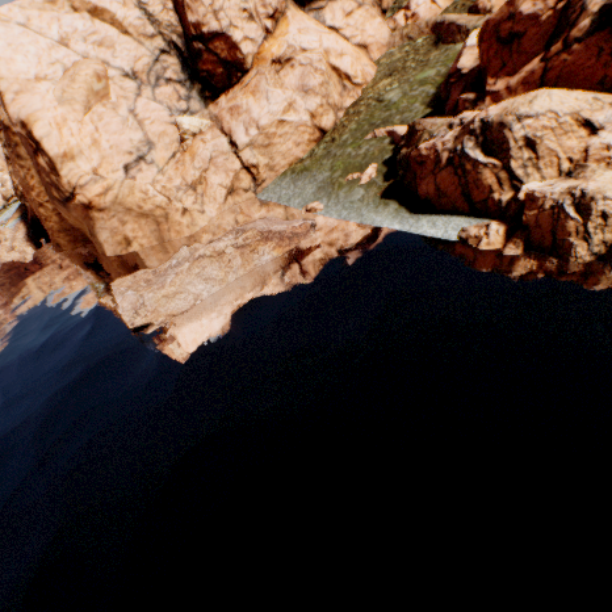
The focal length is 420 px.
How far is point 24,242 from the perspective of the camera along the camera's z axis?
4547cm

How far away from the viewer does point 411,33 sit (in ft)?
135

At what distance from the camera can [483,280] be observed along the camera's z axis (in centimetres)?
1786

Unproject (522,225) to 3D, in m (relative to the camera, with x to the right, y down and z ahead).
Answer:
(8.97, -3.33, 18.94)

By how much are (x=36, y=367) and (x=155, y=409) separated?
1104cm

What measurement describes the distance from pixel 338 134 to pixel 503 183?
18.1 metres

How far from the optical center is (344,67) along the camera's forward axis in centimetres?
3906

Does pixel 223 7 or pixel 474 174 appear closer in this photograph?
pixel 474 174

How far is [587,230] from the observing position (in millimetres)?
16747

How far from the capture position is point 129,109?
38.8m

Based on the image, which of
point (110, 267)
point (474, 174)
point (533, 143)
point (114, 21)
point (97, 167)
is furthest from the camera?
point (114, 21)

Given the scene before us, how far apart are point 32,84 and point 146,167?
10.7 metres

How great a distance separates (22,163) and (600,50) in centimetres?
4062

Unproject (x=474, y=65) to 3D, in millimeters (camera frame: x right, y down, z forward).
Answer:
(10208, -14770, 28006)

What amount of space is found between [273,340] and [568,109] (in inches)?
611

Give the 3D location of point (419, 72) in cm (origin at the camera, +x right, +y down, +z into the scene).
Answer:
(866, -1816, 3512)

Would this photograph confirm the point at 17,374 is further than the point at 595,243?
Yes

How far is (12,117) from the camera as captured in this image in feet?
109

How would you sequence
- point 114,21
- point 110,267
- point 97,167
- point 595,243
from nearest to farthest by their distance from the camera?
point 595,243 < point 110,267 < point 97,167 < point 114,21

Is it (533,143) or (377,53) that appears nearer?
(533,143)

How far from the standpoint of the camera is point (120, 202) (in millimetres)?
33180

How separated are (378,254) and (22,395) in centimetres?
1994

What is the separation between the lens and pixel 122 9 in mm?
38824
